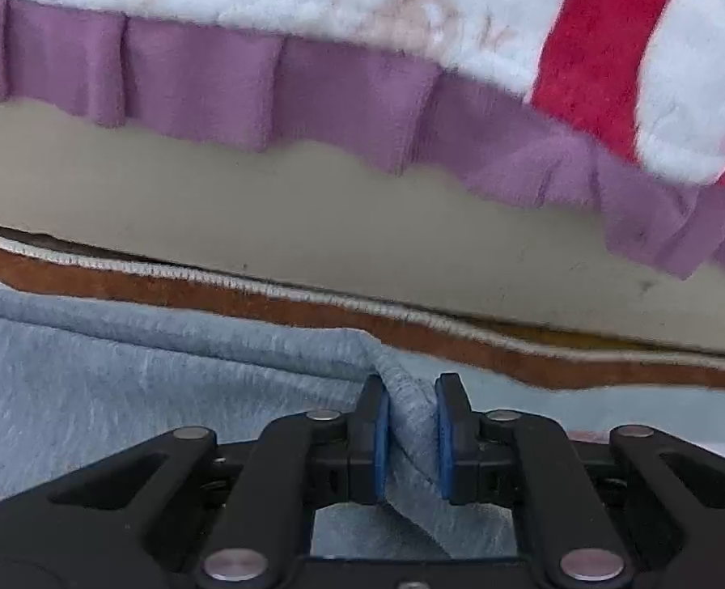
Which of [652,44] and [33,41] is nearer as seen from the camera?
[652,44]

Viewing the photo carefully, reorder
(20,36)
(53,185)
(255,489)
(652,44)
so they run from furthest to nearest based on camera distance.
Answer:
(53,185)
(20,36)
(652,44)
(255,489)

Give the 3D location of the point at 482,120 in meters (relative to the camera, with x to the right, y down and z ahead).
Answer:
(0.041, -0.060, 0.200)

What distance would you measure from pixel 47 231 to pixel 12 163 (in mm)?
40

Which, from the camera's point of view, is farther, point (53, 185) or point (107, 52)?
point (53, 185)

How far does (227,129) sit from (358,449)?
0.16m

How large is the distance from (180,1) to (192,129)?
5.0 cm

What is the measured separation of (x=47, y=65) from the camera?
7.98 inches

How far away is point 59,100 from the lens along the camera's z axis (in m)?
0.21

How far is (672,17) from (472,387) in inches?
6.77

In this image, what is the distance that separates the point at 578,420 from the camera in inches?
10.14

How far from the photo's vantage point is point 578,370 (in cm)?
27.9

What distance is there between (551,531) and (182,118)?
19.9 centimetres

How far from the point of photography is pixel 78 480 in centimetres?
7.2

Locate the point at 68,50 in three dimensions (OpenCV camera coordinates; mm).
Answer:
(-113, -90, 197)

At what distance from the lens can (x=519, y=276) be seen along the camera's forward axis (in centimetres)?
27.0

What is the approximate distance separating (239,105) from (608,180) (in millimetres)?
130

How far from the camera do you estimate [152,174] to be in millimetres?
241

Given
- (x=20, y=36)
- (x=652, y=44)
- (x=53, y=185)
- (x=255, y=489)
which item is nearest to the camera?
(x=255, y=489)

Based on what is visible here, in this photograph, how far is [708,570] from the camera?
2.01 inches

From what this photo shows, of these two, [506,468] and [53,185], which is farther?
[53,185]

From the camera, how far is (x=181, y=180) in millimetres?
243

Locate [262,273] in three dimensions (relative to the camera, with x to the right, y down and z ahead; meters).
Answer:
(-0.046, -0.009, 0.277)
